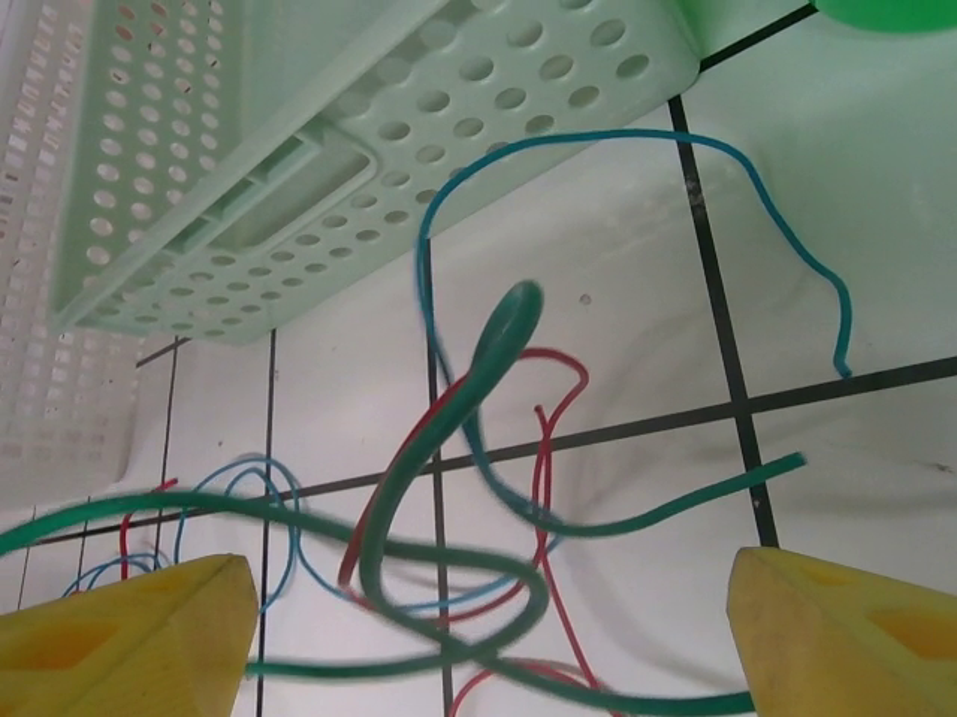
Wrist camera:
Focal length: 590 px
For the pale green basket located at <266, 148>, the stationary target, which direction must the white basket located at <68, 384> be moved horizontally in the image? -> Right.
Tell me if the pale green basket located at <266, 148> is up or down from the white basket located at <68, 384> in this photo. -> Up.
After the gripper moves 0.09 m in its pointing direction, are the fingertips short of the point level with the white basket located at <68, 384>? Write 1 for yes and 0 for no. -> 1
